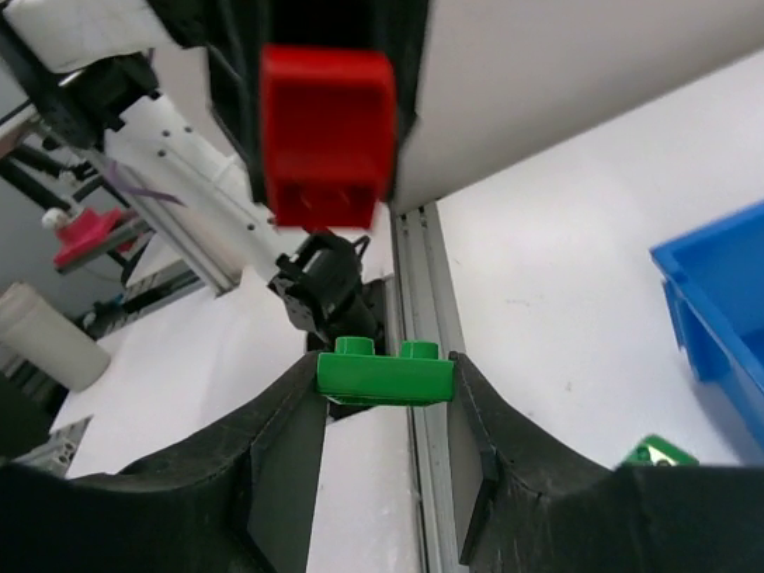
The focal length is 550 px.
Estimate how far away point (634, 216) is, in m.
0.582
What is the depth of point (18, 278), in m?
2.458
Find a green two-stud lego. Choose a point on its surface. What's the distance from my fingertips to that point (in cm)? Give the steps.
Where the fingertips would meet: at (386, 364), depth ≈ 14.9 cm
Green two-stud lego: at (357, 375), depth ≈ 13.0 cm
Forward = object depth − fingertip depth = 13.0 − 14.9 = -1.9 cm
Right of the fingertips ≈ -0.6 cm
Down from the fingertips ≈ 0.0 cm
Distance = √(forward² + right² + down²) = √((-1.9)² + (-0.6)² + 0.0²) = 2.0 cm
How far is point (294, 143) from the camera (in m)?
0.144
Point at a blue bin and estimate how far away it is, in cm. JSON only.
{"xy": [753, 280], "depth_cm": 39.4}
